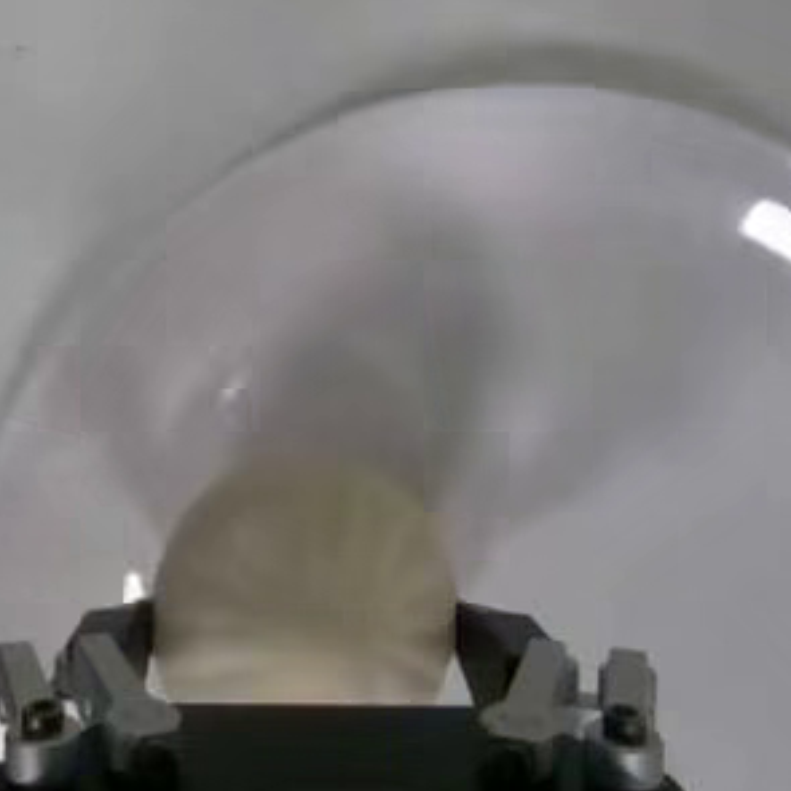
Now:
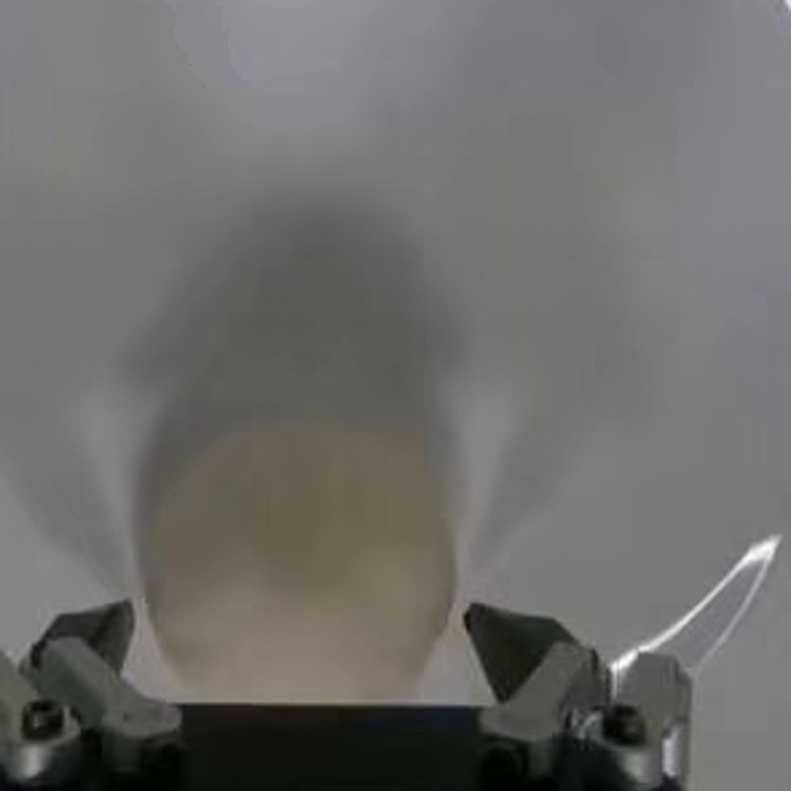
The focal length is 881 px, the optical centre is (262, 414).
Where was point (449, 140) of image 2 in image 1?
[687, 572]
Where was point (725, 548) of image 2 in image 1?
out of view
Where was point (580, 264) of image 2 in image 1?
out of view
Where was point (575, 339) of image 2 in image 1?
[775, 772]
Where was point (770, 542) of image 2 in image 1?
out of view
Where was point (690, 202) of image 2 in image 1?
out of view
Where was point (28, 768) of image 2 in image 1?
on the gripper
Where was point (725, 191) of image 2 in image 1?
out of view
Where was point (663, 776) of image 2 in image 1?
on the gripper
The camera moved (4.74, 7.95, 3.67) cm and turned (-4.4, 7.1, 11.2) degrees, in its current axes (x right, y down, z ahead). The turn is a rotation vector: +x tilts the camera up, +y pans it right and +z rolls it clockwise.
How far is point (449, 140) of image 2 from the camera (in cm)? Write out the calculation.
In image 1: (687, 572)
Lens distortion: small
Corrected for the turn = (687, 572) rotated by (4.4, -7.1, -11.2) degrees = (572, 427)
Shift in y = 427 − 140 = 287 px
Pixels from centre = 427 − 414 = 13 px
Depth = (focal length × move down − pixels from centre × move ahead) / shift = (881 × 7.95 − 13 × 3.67) / 287 = (7003.95 − 47.71) / 287 = 6956.24 / 287 = 24.2 cm
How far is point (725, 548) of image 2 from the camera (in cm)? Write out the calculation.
In image 1: out of view, so can't triangulate
Depth ≈ 25.7 cm
